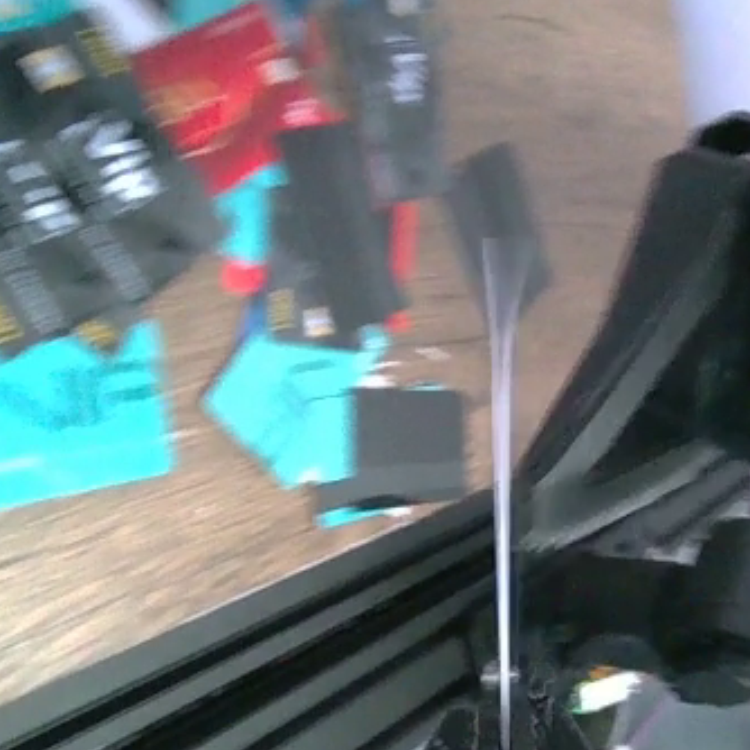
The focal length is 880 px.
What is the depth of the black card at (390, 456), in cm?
39.9
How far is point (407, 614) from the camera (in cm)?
41.3
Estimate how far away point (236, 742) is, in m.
0.331
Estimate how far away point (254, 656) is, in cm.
34.6
